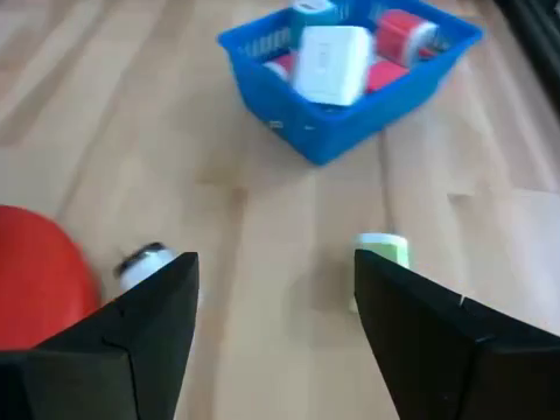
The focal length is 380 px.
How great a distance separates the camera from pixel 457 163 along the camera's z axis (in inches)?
11.01

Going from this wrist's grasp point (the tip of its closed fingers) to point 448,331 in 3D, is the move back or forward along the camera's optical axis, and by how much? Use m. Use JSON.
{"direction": "back", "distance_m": 0.043}

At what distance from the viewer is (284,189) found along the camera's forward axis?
258mm

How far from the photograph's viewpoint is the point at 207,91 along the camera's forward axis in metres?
0.315

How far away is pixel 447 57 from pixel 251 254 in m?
0.186

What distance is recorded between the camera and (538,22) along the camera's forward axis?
1.204 ft

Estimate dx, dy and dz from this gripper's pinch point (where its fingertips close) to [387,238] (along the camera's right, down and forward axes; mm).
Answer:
(55, -3, 94)

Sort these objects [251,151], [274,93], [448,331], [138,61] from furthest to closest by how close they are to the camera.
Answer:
[138,61] → [251,151] → [274,93] → [448,331]

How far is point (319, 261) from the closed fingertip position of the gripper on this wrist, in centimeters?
12.1

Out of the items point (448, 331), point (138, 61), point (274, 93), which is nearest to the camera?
point (448, 331)

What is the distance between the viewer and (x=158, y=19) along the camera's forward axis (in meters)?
0.381

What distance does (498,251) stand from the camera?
0.240 meters

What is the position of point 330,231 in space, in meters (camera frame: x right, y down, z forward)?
(0.031, 0.013, 0.241)

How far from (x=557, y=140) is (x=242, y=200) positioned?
0.789 ft

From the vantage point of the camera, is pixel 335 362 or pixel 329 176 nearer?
pixel 335 362

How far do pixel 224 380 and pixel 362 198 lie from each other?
0.142 meters

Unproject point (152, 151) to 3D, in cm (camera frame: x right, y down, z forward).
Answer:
(-9.4, -4.3, 27.3)

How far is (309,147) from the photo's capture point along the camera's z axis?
0.260 meters

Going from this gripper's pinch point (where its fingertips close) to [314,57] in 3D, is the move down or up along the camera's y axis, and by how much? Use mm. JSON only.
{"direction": "up", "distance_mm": 109}

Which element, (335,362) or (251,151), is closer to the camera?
(335,362)

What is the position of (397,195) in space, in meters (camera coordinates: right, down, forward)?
(0.077, -0.010, 0.260)

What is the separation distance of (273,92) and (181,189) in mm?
89

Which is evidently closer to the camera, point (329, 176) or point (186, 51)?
point (329, 176)

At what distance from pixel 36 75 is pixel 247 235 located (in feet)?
0.829

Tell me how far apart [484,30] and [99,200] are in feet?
1.277

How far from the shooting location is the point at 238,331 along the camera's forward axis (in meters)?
0.201

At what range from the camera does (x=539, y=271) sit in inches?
9.21
